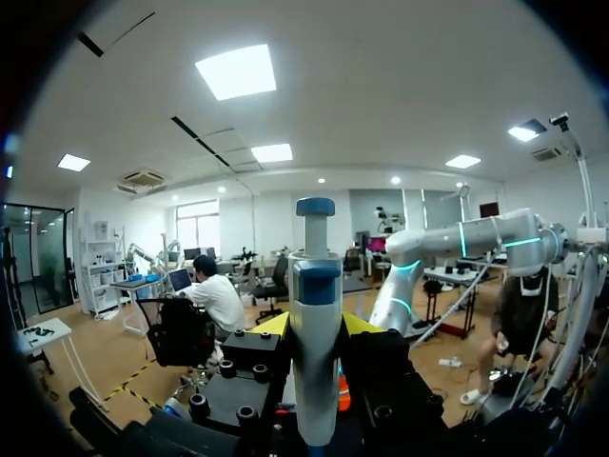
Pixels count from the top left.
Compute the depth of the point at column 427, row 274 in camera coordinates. About 2.27 meters.
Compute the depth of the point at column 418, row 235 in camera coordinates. About 0.53 meters.
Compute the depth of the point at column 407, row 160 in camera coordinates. About 3.49 meters.
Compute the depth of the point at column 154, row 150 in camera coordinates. About 1.99 meters.
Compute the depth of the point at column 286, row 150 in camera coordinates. About 2.90 meters.
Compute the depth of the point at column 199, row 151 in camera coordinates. About 2.46 meters.
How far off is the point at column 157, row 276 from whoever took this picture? About 2.39 meters.
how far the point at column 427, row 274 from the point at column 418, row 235 About 2.13 meters.
